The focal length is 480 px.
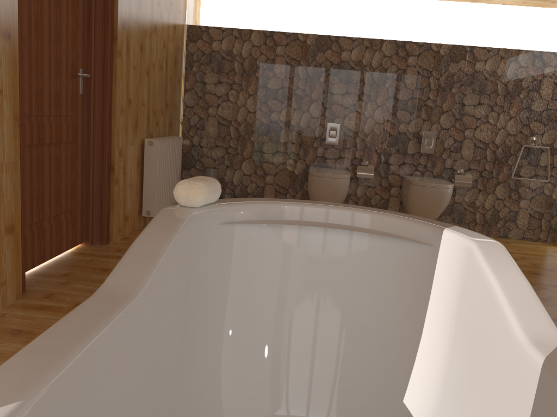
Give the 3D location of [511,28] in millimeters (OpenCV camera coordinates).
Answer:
(2033, -1577, 4218)

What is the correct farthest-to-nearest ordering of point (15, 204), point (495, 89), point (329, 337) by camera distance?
point (495, 89) → point (15, 204) → point (329, 337)

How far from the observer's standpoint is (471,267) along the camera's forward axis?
1145 mm

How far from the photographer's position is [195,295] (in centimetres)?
128

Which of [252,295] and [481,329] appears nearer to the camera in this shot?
[481,329]

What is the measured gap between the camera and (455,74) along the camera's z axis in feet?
14.2

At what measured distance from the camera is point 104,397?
0.78m

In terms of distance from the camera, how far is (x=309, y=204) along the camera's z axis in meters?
1.49

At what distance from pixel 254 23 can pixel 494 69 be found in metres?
2.19

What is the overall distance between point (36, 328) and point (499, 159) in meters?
3.99

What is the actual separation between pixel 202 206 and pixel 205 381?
48 centimetres

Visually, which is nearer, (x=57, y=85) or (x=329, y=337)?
(x=329, y=337)

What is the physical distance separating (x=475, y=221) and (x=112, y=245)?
10.7 feet

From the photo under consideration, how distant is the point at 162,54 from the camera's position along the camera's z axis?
12.9 ft

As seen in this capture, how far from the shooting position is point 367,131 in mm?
4477

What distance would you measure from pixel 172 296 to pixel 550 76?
433 centimetres

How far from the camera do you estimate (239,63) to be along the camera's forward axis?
447cm

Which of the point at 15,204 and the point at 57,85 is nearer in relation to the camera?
the point at 15,204

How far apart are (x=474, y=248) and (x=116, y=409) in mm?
851

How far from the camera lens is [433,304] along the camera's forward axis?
4.27 feet

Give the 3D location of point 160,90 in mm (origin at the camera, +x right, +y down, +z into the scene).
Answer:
(-970, -970, 3953)

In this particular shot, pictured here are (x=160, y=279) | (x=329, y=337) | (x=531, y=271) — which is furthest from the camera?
(x=531, y=271)

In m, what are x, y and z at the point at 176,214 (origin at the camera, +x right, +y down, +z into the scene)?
(-0.26, 0.02, 1.21)
